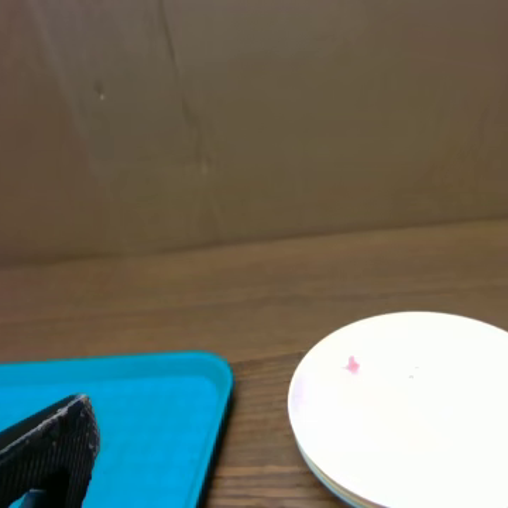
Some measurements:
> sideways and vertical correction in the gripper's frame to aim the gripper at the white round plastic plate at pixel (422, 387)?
3.1 inches right, 6.1 inches down
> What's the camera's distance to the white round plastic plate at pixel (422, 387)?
approx. 13.0 inches
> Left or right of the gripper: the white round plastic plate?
right
